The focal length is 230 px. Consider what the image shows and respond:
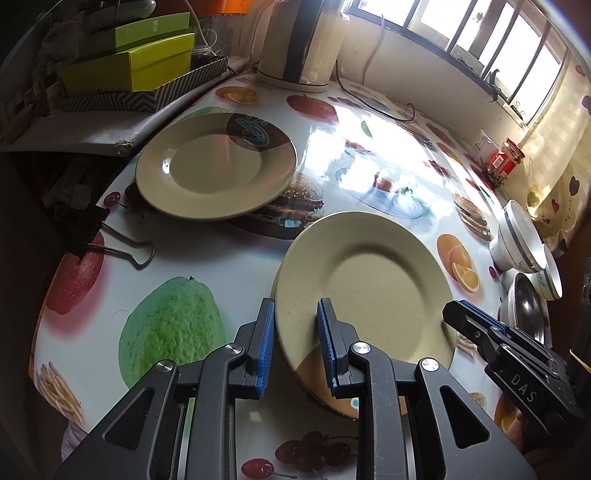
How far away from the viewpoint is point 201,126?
0.659ft

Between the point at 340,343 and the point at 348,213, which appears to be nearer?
the point at 340,343

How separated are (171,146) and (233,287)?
0.505ft

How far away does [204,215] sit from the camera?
0.15m

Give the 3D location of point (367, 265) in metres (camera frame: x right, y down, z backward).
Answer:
(0.052, 0.012, -0.154)

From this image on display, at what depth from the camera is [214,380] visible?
0.06 m

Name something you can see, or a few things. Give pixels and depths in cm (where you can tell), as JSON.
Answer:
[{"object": "red-labelled jar", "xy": [506, 158]}, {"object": "black binder clip", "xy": [92, 229]}, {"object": "window", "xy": [480, 29]}, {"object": "white kettle", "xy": [306, 40]}, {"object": "desk", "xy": [207, 266], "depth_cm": 14.7}]

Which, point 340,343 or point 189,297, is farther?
point 189,297

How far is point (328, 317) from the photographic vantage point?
100mm

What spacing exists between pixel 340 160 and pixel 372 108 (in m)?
0.25

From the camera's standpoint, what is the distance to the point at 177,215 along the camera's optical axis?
142 millimetres

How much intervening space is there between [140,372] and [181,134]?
0.21 m

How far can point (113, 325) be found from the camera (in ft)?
0.36

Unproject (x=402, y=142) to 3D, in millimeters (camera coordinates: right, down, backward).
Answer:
(181, -175, -318)

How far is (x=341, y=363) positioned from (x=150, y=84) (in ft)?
1.32

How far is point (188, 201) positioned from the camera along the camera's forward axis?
6.15 inches

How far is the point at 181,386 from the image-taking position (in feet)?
0.20
